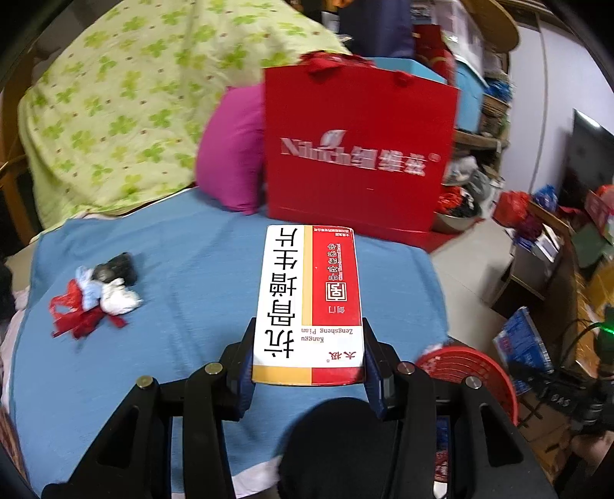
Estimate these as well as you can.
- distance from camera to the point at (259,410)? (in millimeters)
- Roughly 221 mm.
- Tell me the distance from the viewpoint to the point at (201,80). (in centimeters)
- It's about 61.2 cm away.
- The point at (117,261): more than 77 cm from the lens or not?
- no
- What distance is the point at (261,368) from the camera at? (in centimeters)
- 9.1 cm.
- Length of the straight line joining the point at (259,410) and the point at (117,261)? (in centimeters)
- Just about 37.6 cm.
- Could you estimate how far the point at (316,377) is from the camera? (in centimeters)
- About 9.0 cm from the camera.
